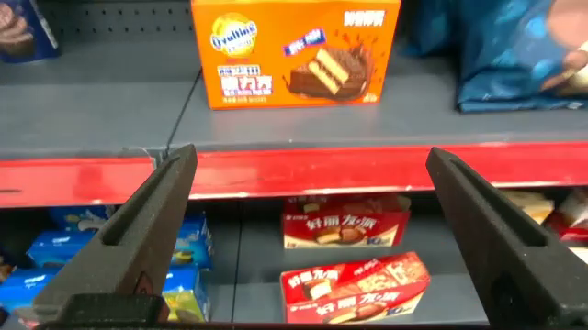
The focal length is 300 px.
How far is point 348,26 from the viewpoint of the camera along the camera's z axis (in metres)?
0.251

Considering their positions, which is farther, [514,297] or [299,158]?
[299,158]

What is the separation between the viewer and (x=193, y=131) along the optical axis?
0.872ft

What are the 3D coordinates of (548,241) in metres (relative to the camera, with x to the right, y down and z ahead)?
(0.066, 0.020, 0.076)

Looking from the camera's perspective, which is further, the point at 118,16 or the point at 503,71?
the point at 118,16

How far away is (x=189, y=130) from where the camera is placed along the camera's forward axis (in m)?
0.266

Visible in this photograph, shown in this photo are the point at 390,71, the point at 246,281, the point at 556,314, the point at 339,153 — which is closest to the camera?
the point at 556,314

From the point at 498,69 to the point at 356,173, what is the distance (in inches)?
6.89

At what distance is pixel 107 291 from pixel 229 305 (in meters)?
0.545

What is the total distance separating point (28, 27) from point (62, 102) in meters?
0.153

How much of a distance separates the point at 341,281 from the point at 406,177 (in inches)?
10.86

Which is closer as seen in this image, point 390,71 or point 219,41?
point 219,41

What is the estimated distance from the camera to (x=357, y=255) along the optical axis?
624 mm

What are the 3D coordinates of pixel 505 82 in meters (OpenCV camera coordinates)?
(0.200, -0.076, 0.279)

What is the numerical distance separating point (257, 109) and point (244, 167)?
0.073 m

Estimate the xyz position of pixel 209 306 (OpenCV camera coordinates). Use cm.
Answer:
(-14.9, 25.8, 54.0)

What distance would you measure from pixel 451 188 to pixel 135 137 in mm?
248

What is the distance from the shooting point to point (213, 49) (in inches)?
10.07

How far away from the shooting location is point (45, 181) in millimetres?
247

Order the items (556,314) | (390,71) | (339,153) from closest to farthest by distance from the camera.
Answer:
(556,314) → (339,153) → (390,71)

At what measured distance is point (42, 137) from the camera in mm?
261

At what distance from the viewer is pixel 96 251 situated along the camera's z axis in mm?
72

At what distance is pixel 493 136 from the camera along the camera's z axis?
255mm
